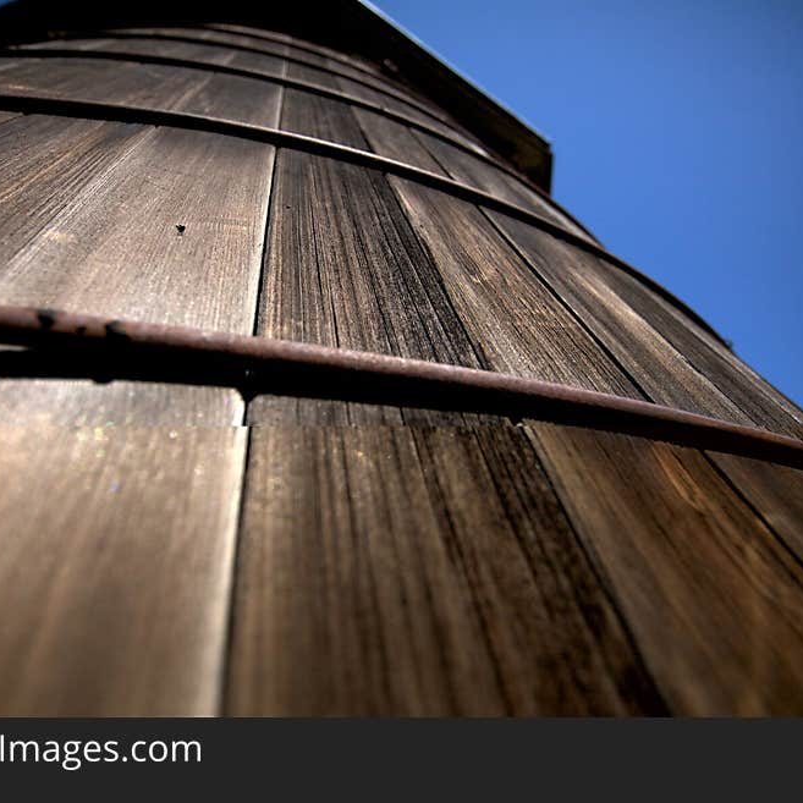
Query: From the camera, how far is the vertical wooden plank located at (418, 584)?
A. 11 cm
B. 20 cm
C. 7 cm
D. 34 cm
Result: B
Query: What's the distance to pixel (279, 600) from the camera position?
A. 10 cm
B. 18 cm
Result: B
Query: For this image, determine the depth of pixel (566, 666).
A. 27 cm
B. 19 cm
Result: B
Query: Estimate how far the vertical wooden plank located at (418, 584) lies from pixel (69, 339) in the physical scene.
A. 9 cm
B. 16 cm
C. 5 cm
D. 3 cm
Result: B
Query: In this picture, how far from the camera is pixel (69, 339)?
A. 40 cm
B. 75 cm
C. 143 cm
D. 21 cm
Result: D
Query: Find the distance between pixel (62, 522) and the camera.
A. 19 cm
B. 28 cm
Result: A
